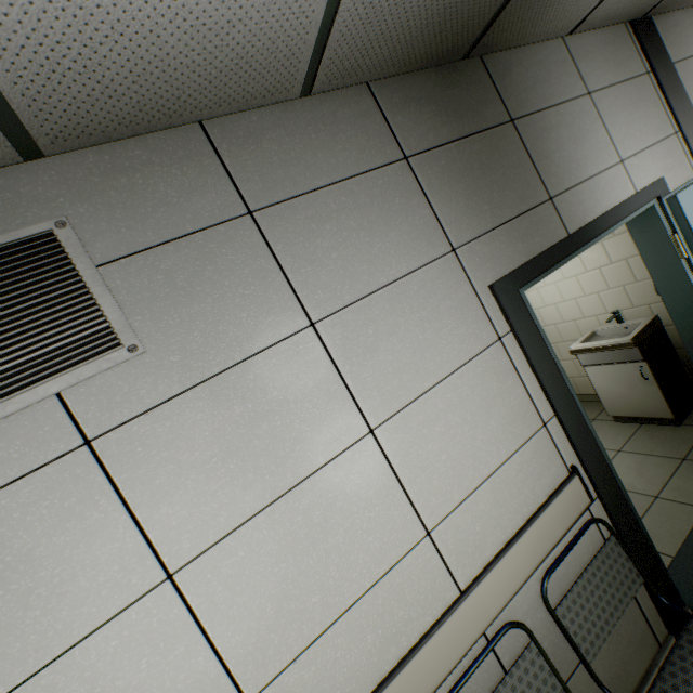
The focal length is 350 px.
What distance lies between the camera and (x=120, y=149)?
1196mm

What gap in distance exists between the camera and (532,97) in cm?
204

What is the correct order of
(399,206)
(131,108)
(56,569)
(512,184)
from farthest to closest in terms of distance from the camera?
1. (512,184)
2. (399,206)
3. (131,108)
4. (56,569)

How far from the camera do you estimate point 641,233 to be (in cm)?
249

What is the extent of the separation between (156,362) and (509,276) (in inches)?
63.9

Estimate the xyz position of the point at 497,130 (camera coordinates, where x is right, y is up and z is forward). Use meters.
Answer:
(0.83, 1.18, 1.90)

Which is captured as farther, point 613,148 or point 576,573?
point 613,148

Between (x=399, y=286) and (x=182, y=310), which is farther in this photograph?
(x=399, y=286)

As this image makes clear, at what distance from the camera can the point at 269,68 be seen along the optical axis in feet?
4.03

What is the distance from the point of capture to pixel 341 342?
4.58 feet

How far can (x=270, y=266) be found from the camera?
1332mm

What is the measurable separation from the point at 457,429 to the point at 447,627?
0.75 metres

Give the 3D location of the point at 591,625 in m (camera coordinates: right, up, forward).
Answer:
(1.09, -1.24, 1.54)

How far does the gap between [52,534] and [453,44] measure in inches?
98.5

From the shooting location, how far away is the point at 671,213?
7.72 feet

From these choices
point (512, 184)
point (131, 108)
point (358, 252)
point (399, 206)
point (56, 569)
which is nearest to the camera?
point (56, 569)

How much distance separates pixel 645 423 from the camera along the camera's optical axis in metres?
3.51

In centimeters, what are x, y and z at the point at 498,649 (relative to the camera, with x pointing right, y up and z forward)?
(64, -128, 146)

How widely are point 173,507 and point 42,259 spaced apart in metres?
0.87

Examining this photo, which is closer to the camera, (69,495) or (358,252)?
(69,495)

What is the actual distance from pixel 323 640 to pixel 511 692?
0.82 metres

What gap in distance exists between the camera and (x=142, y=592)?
1.05 meters

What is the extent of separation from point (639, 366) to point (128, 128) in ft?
13.7
